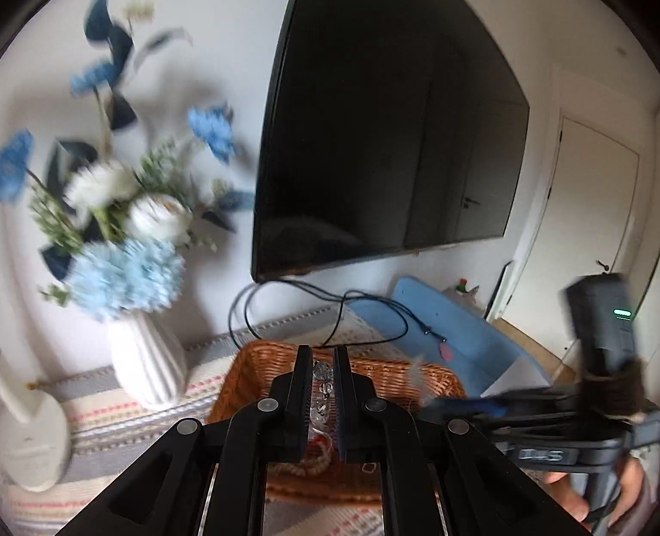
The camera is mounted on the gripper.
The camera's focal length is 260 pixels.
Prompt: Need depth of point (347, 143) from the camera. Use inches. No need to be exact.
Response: Looking through the camera, point (347, 143) is about 11 in away.

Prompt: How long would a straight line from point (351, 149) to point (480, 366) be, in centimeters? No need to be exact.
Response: Measured in 3D, the distance from point (351, 149) to point (480, 366) is 45 cm.

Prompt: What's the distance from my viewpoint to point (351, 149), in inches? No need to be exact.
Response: The camera is separated from point (351, 149) by 11 in.

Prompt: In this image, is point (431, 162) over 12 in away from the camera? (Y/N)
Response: Y.

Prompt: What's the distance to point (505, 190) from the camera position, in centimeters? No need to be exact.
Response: Point (505, 190) is at a depth of 69 cm.

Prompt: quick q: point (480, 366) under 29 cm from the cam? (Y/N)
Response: N.

